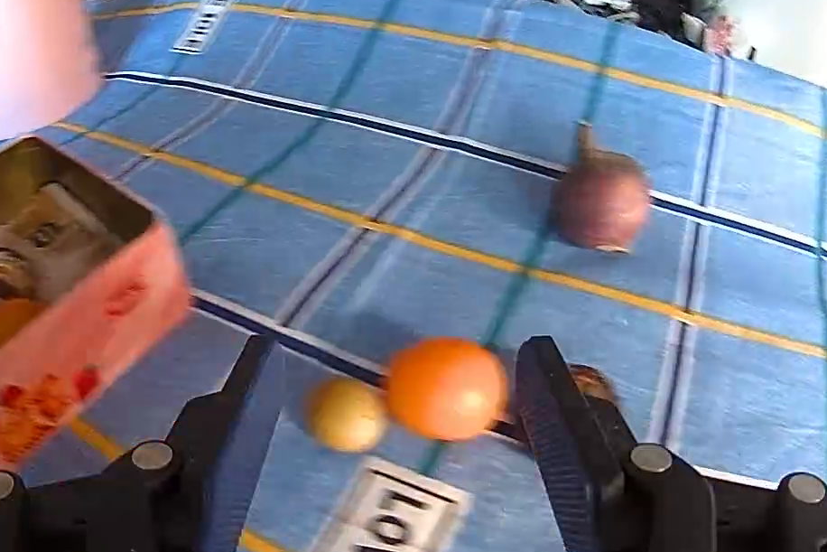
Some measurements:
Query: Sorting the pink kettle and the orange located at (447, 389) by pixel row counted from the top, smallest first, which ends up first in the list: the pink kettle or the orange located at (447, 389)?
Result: the pink kettle
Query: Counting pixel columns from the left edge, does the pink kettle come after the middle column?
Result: no
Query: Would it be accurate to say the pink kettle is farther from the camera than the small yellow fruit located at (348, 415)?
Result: yes
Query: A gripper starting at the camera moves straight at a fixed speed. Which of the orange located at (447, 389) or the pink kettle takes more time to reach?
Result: the pink kettle
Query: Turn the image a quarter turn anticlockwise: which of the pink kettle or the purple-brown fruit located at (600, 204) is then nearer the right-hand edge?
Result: the purple-brown fruit
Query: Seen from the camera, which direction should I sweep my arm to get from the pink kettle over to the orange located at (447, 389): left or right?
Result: right
